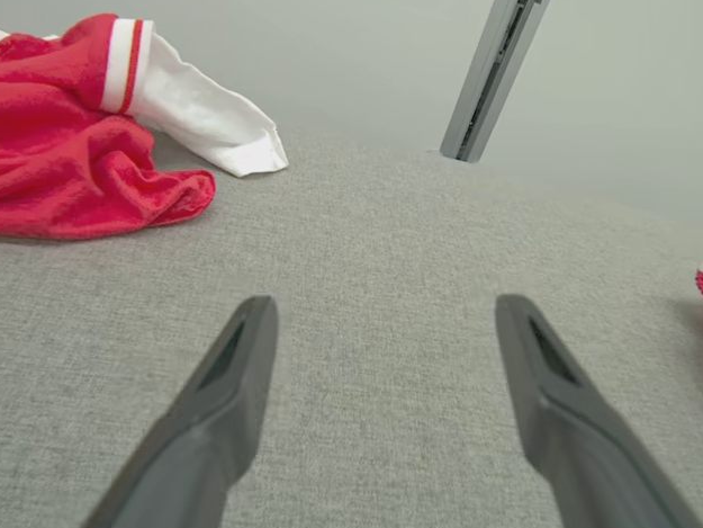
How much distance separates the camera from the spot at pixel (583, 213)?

About 43.4 centimetres

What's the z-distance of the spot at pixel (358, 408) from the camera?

About 21.1 centimetres

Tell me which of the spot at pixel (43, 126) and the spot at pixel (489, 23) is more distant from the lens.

The spot at pixel (489, 23)

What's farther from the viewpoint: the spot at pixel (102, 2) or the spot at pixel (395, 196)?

The spot at pixel (102, 2)

